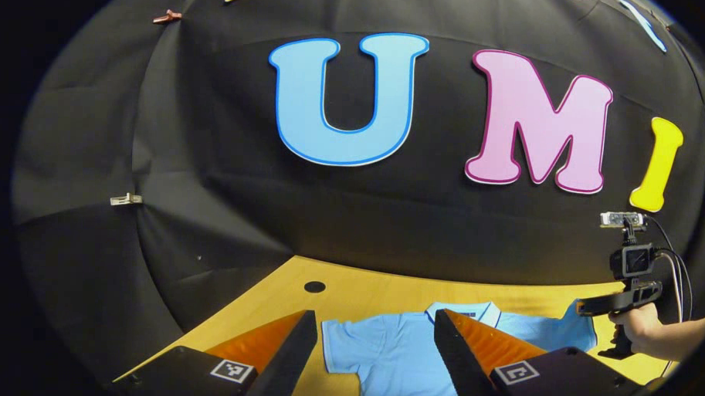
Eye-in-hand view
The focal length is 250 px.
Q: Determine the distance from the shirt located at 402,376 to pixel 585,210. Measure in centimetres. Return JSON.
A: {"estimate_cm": 55.2}
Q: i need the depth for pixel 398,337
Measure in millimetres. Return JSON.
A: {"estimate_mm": 391}
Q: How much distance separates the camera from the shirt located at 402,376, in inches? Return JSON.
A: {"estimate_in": 11.4}
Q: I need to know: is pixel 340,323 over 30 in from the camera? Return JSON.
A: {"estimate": false}
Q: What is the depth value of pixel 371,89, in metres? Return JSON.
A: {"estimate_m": 0.430}
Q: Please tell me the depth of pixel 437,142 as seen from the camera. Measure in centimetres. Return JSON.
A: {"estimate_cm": 43.6}
